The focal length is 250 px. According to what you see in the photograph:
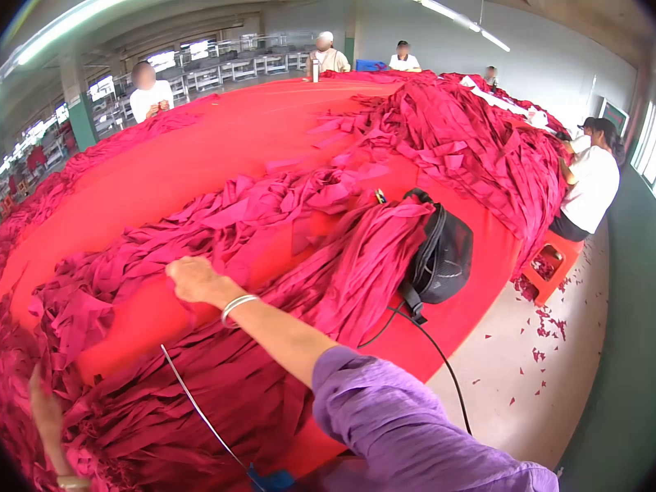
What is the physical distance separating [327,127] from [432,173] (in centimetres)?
53.0

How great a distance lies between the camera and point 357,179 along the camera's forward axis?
0.75 metres

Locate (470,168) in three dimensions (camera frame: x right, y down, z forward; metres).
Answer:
(0.505, -0.277, 0.768)

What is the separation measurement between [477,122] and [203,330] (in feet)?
3.60

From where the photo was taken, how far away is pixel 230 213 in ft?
1.89

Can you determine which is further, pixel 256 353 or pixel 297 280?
pixel 297 280

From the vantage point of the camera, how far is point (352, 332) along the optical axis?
1.367 ft

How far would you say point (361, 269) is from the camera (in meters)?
0.46

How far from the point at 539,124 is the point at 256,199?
3.08 m

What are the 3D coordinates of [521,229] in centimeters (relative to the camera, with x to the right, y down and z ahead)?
(61.6, -5.3, 63.2)

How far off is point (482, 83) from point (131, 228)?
15.917ft

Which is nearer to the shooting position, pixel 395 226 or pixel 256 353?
pixel 256 353

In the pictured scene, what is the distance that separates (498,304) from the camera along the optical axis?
4.194 feet

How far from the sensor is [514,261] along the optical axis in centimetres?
55.8

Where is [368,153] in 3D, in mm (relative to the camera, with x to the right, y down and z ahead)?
(149, -346, 887)

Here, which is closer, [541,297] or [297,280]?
[297,280]

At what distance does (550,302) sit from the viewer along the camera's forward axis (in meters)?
1.25

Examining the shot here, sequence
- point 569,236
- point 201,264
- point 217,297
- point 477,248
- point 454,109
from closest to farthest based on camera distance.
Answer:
point 217,297 → point 201,264 → point 477,248 → point 454,109 → point 569,236

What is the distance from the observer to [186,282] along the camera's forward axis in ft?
1.06

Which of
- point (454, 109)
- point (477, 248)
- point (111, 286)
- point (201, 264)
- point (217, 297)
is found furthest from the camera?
point (454, 109)

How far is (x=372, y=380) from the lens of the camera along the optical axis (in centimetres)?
20.8

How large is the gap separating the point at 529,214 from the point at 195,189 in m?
1.05

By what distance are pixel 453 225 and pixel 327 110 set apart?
1.05m
